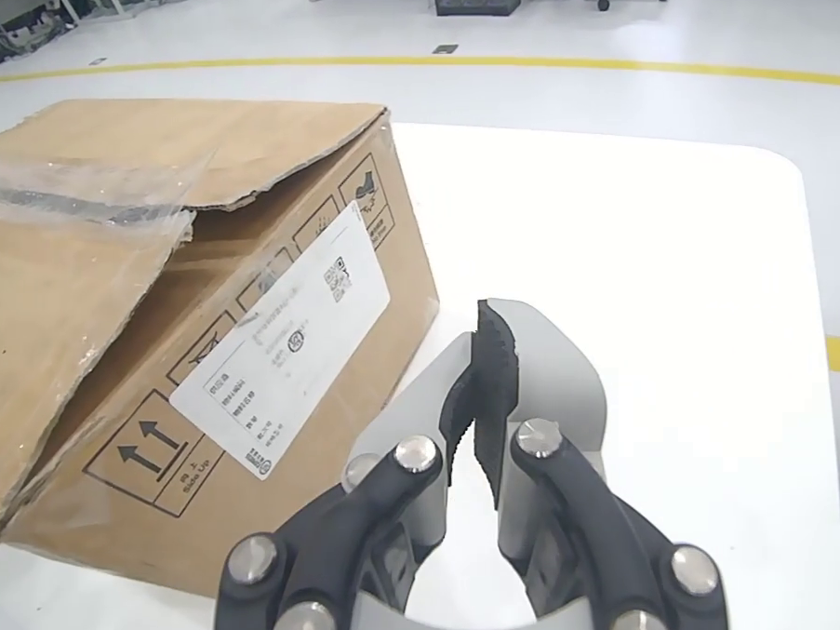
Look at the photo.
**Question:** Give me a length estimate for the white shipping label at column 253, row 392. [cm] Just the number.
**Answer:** 12.5

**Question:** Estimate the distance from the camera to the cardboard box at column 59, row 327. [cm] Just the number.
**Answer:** 15.4

